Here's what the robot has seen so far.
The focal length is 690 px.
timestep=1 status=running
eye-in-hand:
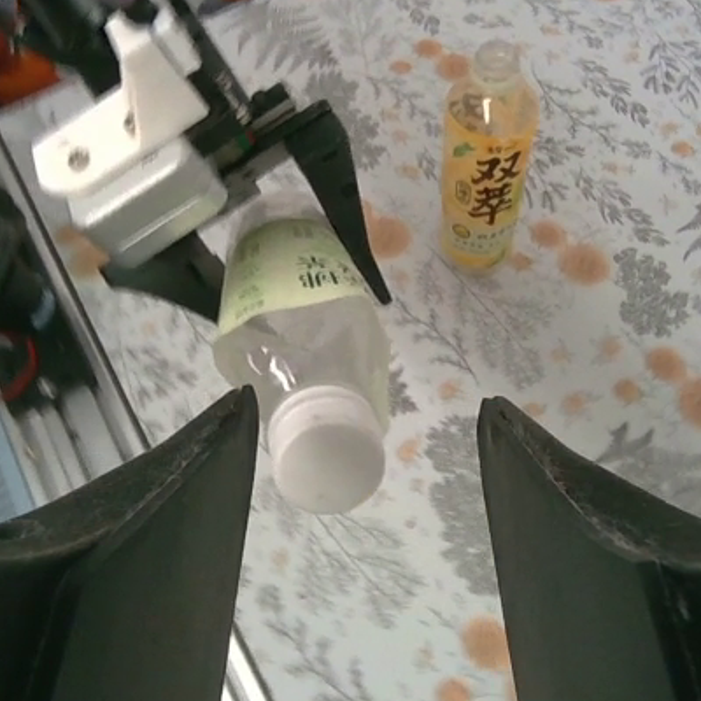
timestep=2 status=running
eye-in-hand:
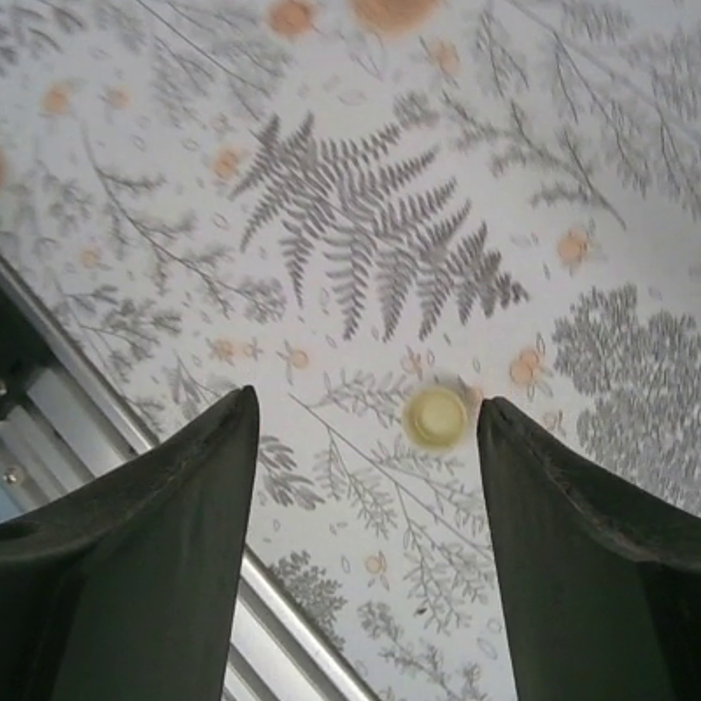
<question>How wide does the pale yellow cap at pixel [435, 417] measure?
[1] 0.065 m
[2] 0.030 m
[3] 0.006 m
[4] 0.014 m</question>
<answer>2</answer>
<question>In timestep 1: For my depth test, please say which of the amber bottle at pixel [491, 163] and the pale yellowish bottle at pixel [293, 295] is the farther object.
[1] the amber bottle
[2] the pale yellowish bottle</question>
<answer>1</answer>
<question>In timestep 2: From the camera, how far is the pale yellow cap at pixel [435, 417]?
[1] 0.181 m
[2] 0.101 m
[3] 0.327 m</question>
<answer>3</answer>
